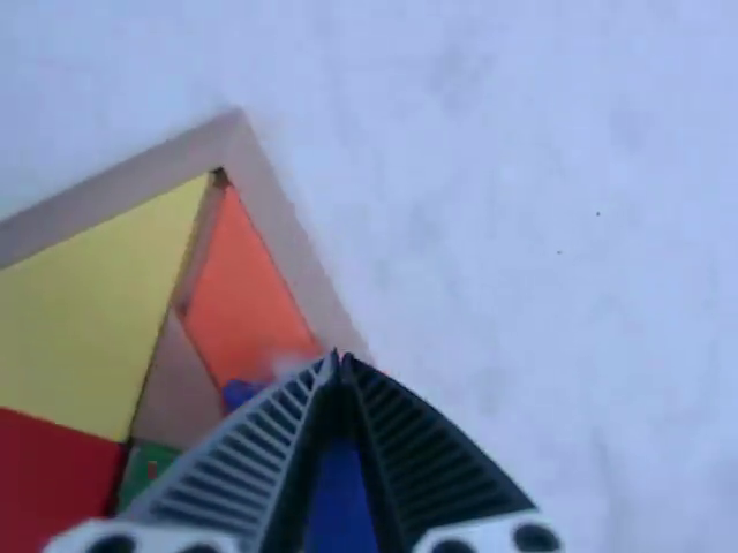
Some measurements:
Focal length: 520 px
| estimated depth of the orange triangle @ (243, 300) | 0.122 metres |
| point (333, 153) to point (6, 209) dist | 0.080 metres |
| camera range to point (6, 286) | 0.119 metres |
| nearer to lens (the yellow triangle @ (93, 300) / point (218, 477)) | Point (218, 477) |
